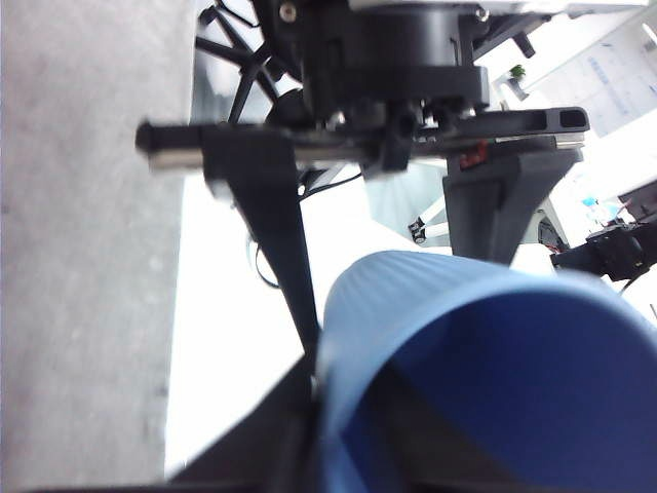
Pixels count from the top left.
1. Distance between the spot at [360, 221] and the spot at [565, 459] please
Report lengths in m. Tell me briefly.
About 0.531 metres, straight-line.
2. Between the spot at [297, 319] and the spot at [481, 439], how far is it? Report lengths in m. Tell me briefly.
About 0.068 metres apart.
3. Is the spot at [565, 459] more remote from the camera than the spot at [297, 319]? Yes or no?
no
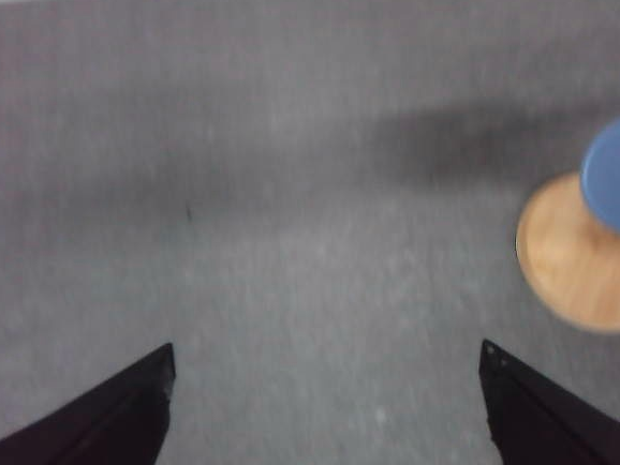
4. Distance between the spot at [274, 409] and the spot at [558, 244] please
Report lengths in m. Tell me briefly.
About 0.302 metres, straight-line.
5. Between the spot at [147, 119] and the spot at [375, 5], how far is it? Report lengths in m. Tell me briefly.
About 0.276 metres apart.
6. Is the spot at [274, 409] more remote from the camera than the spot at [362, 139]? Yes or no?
no
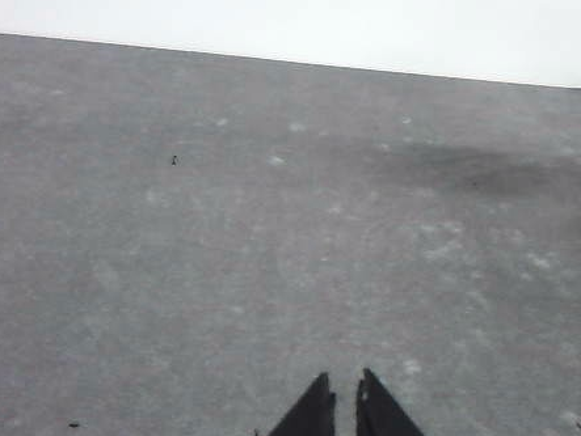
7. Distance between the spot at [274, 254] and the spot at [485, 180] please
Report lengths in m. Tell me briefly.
About 0.216 metres, straight-line.
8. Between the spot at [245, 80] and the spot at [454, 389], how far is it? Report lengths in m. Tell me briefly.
About 0.448 metres apart.
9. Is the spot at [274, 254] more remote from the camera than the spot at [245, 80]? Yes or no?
no
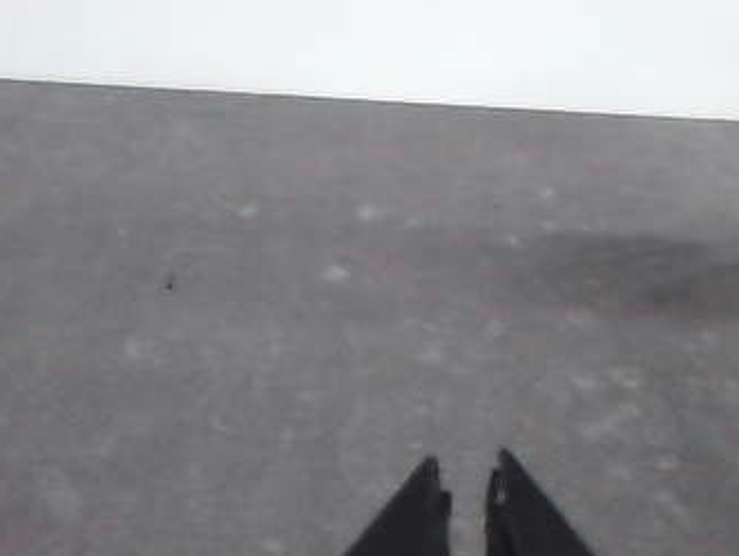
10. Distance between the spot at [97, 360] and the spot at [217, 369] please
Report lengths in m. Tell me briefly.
About 0.048 metres, straight-line.
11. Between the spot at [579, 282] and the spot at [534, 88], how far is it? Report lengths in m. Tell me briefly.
About 0.277 metres apart.
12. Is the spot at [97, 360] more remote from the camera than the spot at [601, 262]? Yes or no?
no
